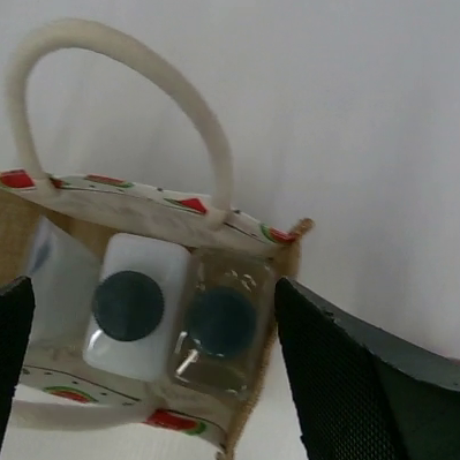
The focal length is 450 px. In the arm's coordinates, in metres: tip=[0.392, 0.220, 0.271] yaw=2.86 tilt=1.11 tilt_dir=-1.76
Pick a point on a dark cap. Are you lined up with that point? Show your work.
Dark cap: pixel (129, 299)
Where the gripper would land, going straight down: (183, 300)
Offset right in the picture ≈ -0.026 m
Offset up in the picture ≈ 0.000 m
Picture right, in the arm's axes = (cos(yaw), sin(yaw)) = (cos(2.86), sin(2.86)) = (-0.961, 0.278)
Picture up, in the arm's axes = (-sin(yaw), cos(yaw)) = (-0.278, -0.961)
Move = offset right · picture right + offset up · picture up = -0.026 · (-0.961, 0.278) + 0.000 · (-0.278, -0.961) = (0.025, -0.007) m
Goal = tip + move = (0.392, 0.220) + (0.025, -0.007) = (0.417, 0.213) m
Distance to move = √(0.025² + (-0.007)²) = 0.026 m
Lined up (within 0.02 m)? 0.026 ≥ 0.02, so no
